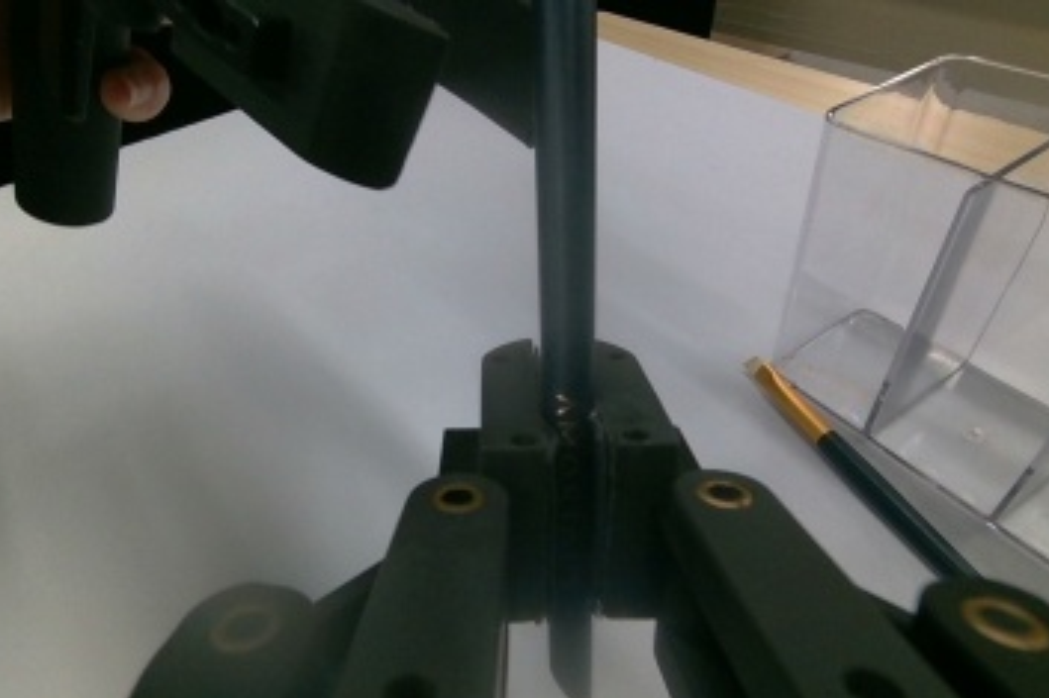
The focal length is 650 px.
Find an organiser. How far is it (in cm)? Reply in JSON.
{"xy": [955, 328], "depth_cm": 17.0}
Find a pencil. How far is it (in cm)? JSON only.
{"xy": [913, 527], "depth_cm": 18.8}
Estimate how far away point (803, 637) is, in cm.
5.0
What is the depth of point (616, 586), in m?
0.08
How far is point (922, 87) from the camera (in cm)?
19.2
